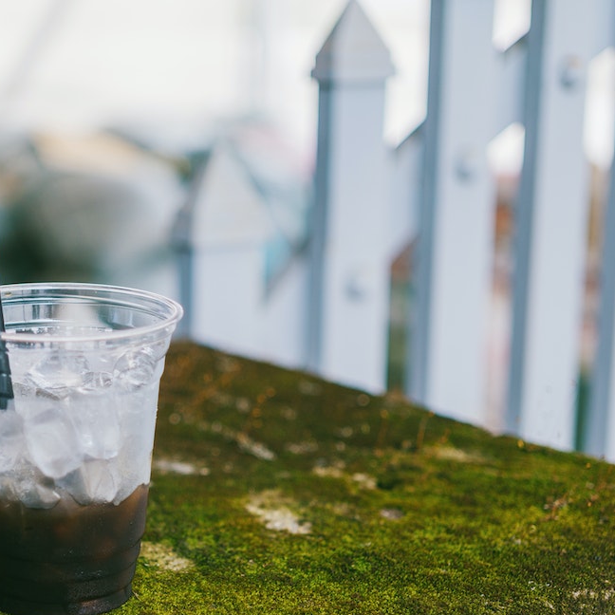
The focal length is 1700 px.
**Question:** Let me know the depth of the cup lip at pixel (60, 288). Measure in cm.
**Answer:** 72.4

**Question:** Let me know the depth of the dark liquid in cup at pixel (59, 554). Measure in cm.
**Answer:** 64.4

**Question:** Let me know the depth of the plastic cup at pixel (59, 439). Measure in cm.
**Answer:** 62.9

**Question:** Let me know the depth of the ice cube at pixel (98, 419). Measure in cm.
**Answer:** 63.3

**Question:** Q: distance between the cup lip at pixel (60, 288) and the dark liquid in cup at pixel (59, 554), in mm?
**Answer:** 133

